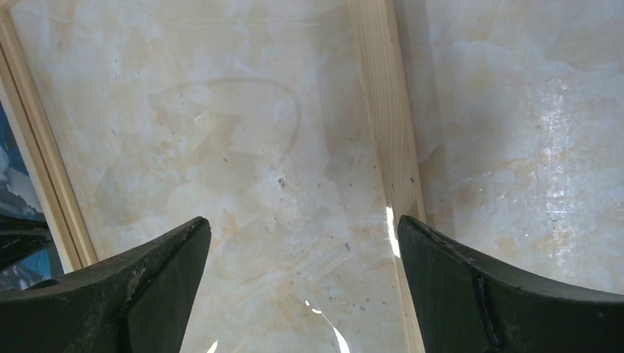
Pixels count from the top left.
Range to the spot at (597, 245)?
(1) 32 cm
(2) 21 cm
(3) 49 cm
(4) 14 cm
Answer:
4
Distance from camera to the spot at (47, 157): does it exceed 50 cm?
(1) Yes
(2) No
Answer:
2
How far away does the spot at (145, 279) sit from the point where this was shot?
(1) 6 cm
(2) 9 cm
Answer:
2
